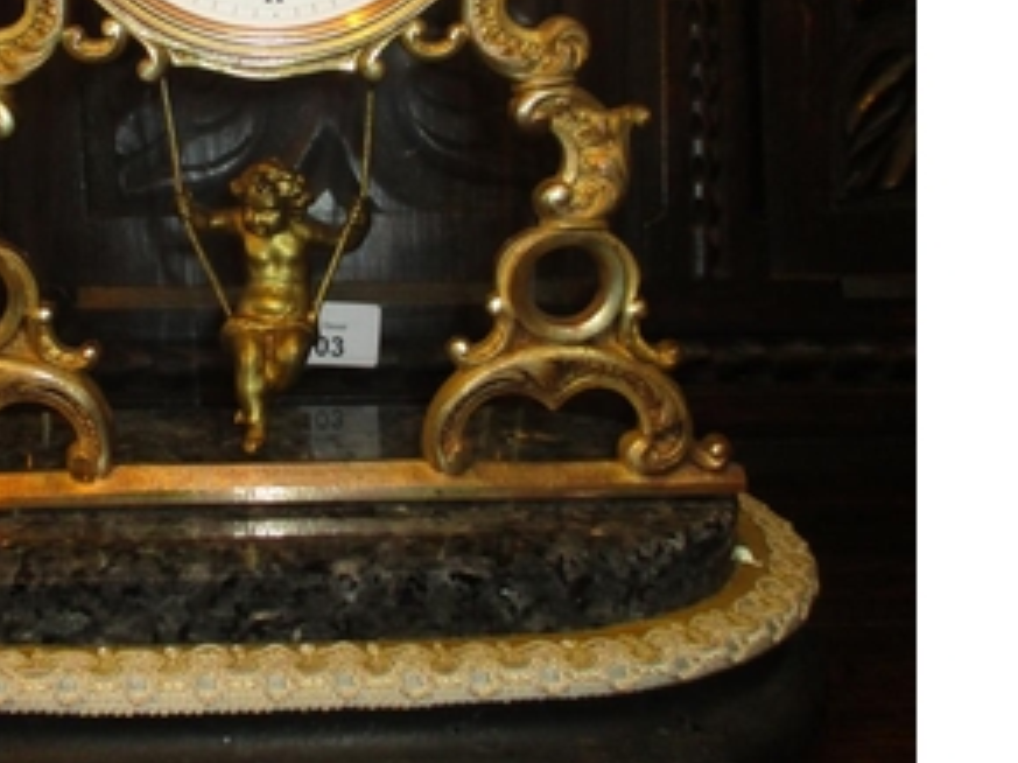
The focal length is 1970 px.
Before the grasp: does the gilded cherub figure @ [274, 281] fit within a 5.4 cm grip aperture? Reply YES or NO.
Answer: YES
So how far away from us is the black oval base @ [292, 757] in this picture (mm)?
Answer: 440 mm
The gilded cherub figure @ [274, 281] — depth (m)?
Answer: 0.515 m
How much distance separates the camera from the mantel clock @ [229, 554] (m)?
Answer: 0.457 m
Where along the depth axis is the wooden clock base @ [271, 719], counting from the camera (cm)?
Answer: 44.3 cm
